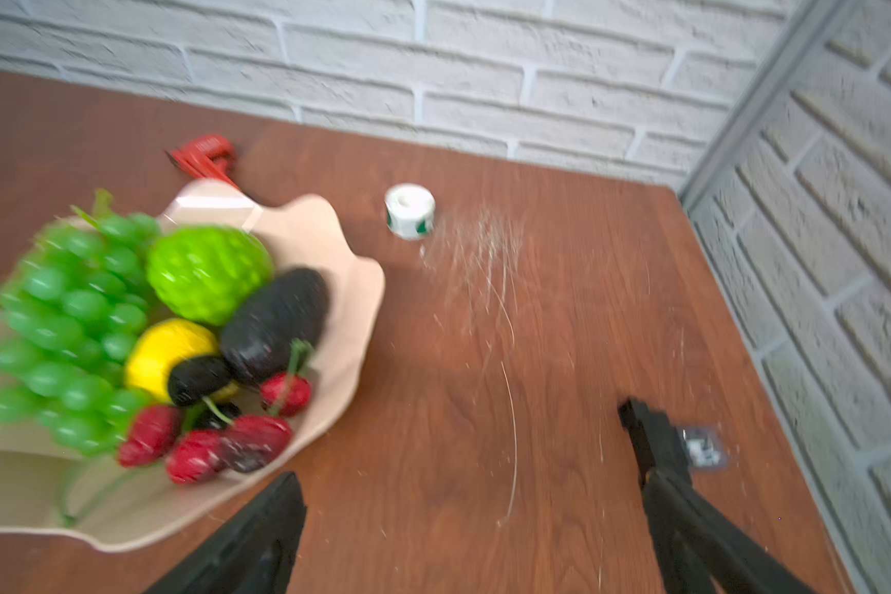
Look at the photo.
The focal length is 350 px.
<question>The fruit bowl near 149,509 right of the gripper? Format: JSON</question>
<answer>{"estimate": false}</answer>
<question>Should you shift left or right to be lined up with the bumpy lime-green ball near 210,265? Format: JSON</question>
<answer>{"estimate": "left"}</answer>
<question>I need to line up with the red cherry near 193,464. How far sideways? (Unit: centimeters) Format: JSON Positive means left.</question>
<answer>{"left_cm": 15.4}</answer>
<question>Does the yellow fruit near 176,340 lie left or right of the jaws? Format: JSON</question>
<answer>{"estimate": "left"}</answer>
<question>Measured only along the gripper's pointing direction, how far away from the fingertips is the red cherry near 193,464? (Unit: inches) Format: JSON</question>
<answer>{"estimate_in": 2.8}</answer>
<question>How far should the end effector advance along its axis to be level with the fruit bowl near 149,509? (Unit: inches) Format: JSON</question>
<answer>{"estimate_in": 2.1}</answer>
